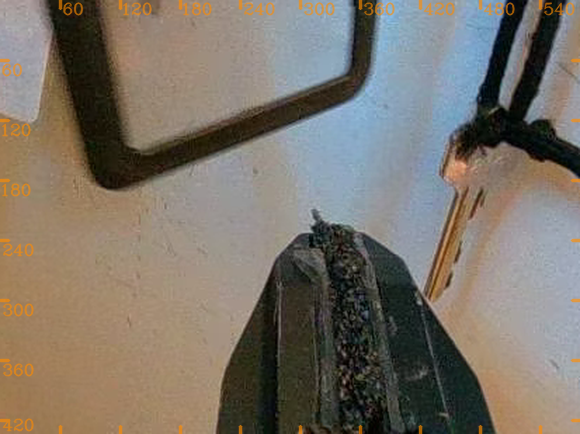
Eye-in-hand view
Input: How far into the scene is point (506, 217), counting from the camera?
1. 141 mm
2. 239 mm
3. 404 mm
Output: 1.
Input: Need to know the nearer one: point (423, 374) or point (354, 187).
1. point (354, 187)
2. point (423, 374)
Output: 2.
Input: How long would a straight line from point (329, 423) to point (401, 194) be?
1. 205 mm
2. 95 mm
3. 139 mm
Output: 2.
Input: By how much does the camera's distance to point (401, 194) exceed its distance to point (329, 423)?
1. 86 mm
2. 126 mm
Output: 1.
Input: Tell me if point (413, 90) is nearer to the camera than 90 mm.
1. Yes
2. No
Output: 2.
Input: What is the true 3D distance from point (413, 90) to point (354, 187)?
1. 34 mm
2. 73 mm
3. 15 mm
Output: 1.
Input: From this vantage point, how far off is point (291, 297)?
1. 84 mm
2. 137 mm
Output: 1.
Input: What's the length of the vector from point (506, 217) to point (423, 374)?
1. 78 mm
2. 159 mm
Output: 1.
